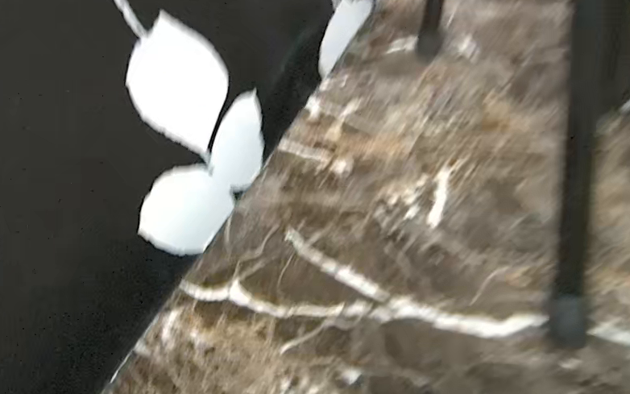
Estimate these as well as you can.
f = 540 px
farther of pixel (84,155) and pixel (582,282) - pixel (84,155)
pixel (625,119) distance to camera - 304 mm
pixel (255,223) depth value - 348 mm
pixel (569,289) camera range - 220 mm
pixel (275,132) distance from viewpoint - 451 mm
